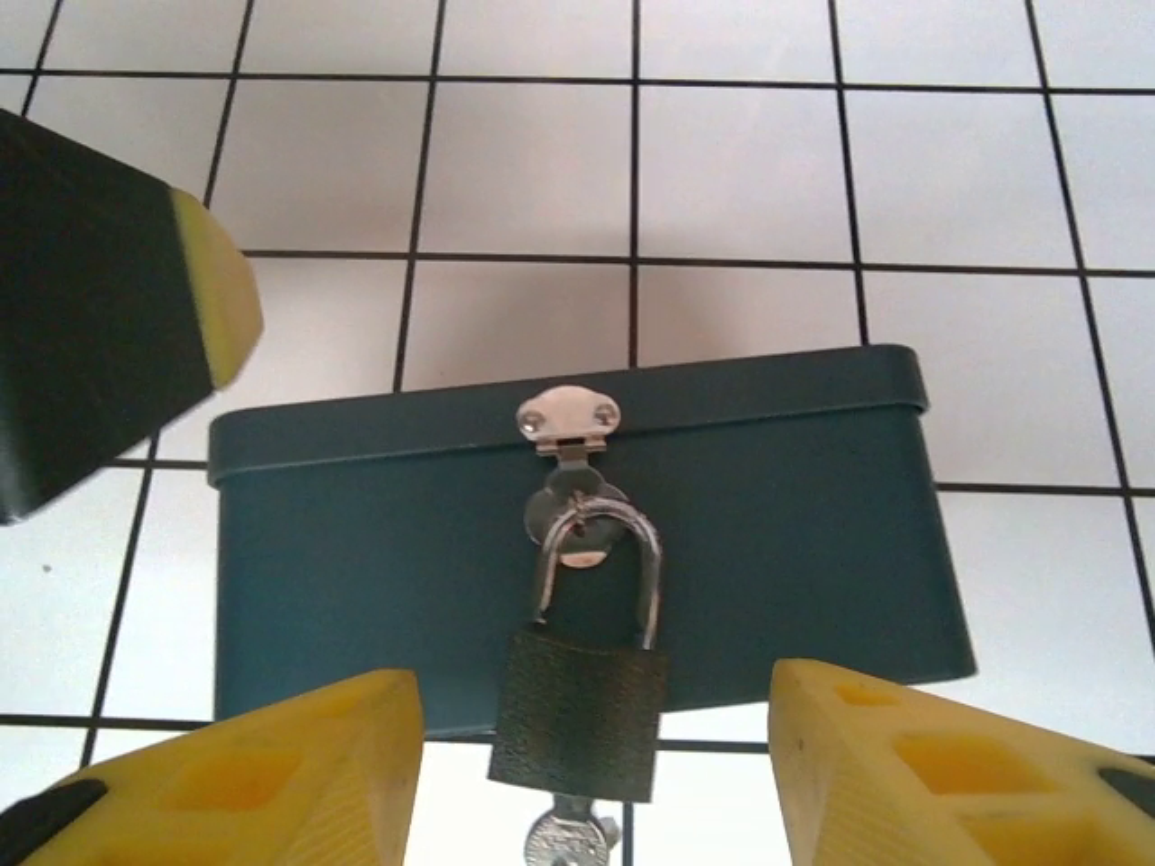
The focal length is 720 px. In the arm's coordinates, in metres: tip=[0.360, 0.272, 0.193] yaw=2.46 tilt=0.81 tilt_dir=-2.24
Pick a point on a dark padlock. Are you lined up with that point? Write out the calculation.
Dark padlock: at (580, 708)
Where the gripper would land if it went straight down: (595, 701)
Gap right in the image ≈ -0.003 m
Gap up in the image ≈ -0.001 m
Image right, in the arm's axes = (cos(yaw), sin(yaw)) = (cos(2.46), sin(2.46)) = (-0.777, 0.630)
Image up, in the arm's axes = (-sin(yaw), cos(yaw)) = (-0.630, -0.777)
Move = gap right × image right + gap up × image up = -0.003 × (-0.777, 0.630) + (-0.001) × (-0.630, -0.777) = (0.003, -0.001) m
Target = tip + move = (0.360, 0.272) + (0.003, -0.001) = (0.363, 0.271) m
Length of the move = √(0.003² + (-0.001)²) = 0.003 m
Lined up (within 0.02 m)? 0.003 < 0.02, so yes
